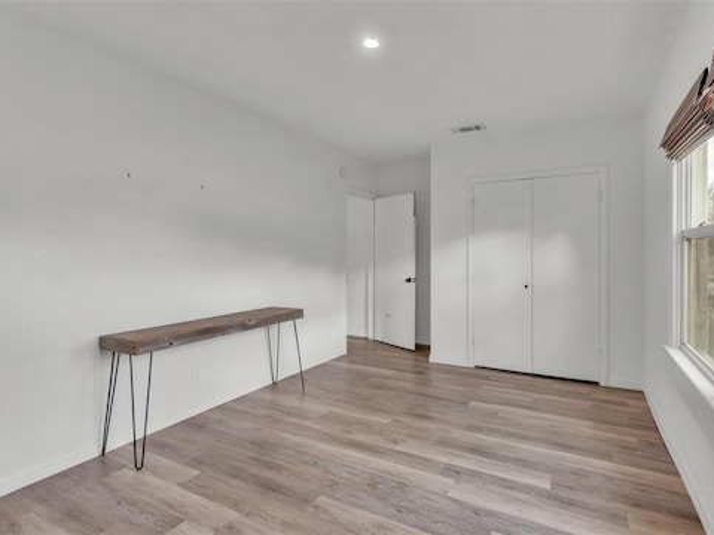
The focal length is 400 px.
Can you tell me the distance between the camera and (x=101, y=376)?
8.50 ft

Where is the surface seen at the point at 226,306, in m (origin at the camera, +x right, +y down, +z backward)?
(-1.08, 0.33, -3.42)

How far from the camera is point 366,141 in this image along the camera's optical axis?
4.52 m

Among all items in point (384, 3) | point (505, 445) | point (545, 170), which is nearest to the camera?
point (384, 3)

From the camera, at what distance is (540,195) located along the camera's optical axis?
12.7 ft

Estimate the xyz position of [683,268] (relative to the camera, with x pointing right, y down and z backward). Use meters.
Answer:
(1.94, 0.01, -2.25)

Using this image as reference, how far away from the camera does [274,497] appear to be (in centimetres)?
205

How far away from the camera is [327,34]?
2.34 metres

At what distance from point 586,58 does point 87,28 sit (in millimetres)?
3029

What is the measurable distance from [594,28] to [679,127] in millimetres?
748

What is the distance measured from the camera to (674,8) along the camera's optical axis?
1960mm

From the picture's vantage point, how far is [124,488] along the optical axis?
219cm

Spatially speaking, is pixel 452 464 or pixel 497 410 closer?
pixel 452 464

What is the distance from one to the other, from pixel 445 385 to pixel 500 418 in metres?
0.80

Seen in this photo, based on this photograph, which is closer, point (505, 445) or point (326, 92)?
point (505, 445)

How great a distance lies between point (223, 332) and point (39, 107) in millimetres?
1707

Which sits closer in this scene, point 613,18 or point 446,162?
point 613,18

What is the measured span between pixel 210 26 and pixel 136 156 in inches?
40.2

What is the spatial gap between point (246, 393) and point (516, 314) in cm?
273

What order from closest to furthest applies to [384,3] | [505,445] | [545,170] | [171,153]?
[384,3], [505,445], [171,153], [545,170]

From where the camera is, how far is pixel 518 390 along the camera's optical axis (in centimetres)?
352

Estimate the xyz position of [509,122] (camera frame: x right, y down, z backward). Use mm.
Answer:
(1473, -1390, -3748)

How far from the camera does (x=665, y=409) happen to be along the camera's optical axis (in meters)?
2.48
